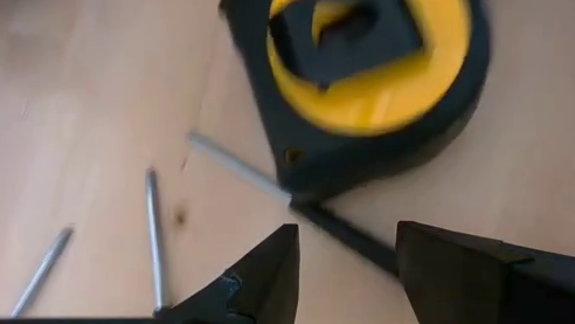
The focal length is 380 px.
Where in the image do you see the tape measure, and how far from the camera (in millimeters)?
[368,48], 105 millimeters

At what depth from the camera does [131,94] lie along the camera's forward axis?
19.4 cm

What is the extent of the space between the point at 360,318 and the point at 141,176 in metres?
0.12

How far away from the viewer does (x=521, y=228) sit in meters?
0.13

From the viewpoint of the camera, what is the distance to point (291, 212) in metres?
0.16

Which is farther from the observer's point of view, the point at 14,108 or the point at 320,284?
the point at 14,108

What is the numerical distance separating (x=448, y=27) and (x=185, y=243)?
0.13 m

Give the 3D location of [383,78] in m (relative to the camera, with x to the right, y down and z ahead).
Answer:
(0.027, -0.023, 0.106)

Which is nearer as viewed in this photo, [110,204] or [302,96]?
[302,96]

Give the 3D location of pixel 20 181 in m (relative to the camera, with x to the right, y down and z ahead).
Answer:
(-0.137, 0.010, 0.203)

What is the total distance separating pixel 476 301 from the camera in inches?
2.44

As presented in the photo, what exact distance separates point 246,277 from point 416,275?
42 mm

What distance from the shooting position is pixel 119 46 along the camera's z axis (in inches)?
7.94

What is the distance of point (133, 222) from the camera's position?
7.05 inches

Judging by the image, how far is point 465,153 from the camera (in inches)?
5.67

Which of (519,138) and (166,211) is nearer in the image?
(519,138)

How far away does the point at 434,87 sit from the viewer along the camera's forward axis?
4.09 inches

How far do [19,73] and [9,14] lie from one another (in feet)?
0.13
